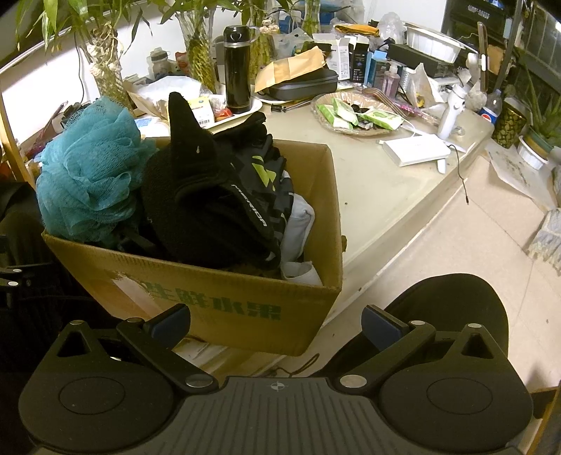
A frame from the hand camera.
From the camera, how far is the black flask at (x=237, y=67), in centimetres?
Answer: 51.9cm
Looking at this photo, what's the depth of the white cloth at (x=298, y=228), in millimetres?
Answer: 237mm
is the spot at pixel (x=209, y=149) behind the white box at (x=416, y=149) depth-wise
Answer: no
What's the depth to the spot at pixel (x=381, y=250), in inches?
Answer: 17.0in
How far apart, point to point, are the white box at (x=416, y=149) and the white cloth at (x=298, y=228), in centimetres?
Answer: 45.2cm
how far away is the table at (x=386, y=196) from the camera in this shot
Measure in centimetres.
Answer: 45.7cm
